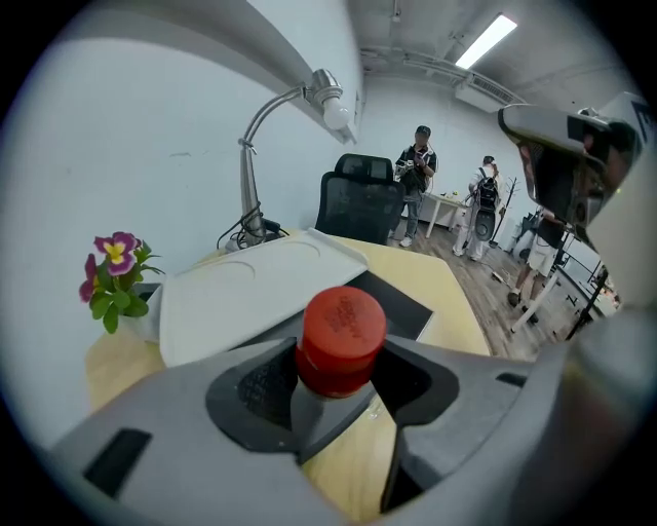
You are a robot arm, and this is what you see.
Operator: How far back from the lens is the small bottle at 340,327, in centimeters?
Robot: ~6.3 centimeters
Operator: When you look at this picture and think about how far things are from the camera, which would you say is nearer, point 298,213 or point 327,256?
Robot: point 327,256
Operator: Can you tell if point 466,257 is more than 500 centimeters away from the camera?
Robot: no
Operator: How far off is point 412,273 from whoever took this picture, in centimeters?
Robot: ~36.0 centimeters
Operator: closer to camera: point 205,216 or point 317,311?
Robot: point 317,311
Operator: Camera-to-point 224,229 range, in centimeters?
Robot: ~57.4 centimeters
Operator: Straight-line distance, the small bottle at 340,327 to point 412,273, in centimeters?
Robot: ~35.9 centimeters
